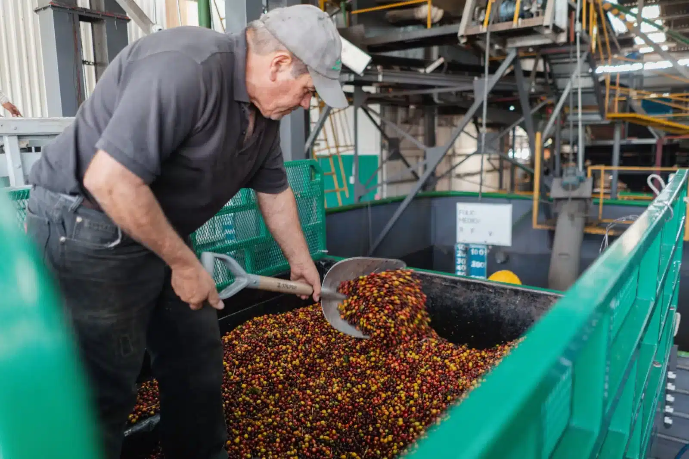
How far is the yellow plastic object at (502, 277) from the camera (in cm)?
463.7
